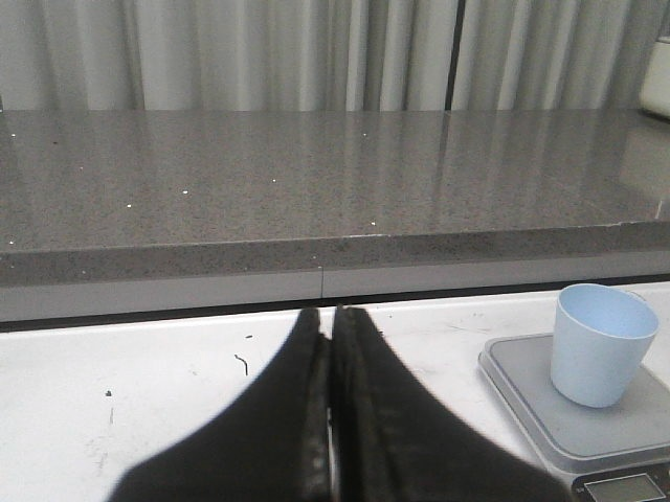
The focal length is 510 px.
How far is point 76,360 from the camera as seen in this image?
521 millimetres

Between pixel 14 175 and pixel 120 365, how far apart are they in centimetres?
37.7

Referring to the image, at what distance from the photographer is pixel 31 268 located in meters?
0.537

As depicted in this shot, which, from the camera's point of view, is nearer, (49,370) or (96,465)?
(96,465)

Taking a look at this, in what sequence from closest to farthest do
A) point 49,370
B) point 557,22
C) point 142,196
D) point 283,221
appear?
point 49,370 → point 283,221 → point 142,196 → point 557,22

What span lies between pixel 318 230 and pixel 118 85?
721 millimetres

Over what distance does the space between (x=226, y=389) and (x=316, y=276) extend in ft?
0.556

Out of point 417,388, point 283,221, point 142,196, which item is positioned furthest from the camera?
point 142,196

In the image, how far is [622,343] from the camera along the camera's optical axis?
389mm

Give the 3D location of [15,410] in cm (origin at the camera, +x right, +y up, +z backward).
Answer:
(-28.4, -16.2, -45.8)

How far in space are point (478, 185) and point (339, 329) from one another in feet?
2.214

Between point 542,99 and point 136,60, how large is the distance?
36.80 inches

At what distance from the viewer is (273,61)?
112.5 centimetres

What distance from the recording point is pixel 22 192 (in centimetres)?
66.9

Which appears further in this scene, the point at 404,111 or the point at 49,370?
the point at 404,111

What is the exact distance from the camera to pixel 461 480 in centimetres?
5.8

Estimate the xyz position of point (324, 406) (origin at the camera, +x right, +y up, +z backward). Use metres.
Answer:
(-0.002, -0.029, -0.084)

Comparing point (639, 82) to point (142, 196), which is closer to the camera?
point (142, 196)

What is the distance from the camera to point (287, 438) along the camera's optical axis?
0.066 meters

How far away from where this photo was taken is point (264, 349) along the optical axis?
546mm

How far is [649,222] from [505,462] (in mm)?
694

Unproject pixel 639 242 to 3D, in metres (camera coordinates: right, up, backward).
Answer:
(0.384, -0.018, -0.656)

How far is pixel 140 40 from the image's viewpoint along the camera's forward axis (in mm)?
1041
